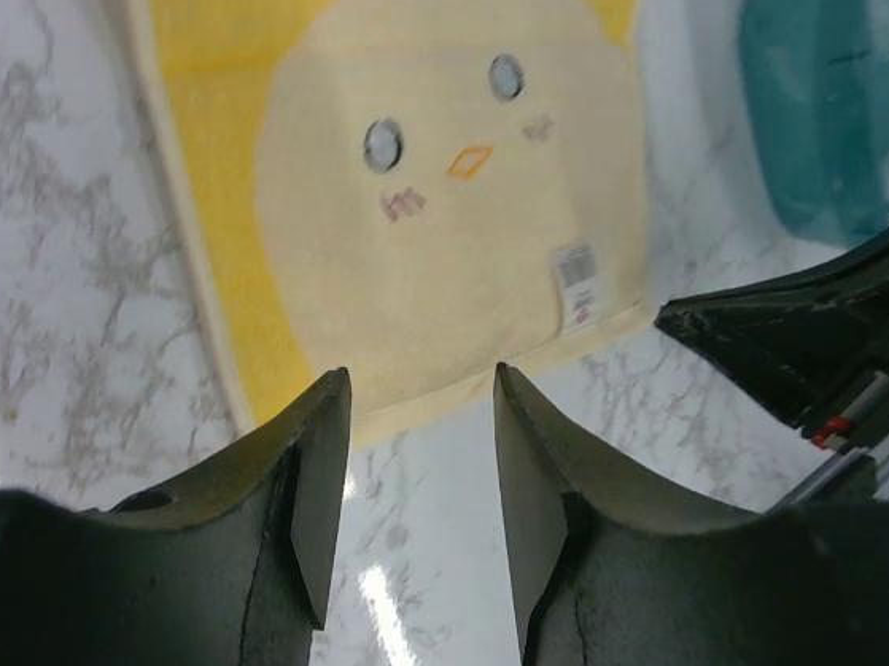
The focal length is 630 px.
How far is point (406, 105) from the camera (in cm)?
27.8
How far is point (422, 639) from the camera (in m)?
0.328
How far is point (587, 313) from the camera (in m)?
0.356
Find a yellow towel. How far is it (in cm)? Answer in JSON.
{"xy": [396, 105], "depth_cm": 27.6}
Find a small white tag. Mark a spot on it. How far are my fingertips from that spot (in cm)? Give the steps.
Where the fingertips would meet: pixel (418, 380), depth ≈ 14.9 cm
Small white tag: pixel (573, 261), depth ≈ 34.4 cm
Ahead = object depth − fingertip depth = 34.4 − 14.9 = 19.5 cm
Right of the fingertips ≈ 8.3 cm
Down from the fingertips ≈ -4.1 cm
Distance = √(ahead² + right² + down²) = √(19.5² + 8.3² + (-4.1)²) = 21.6 cm
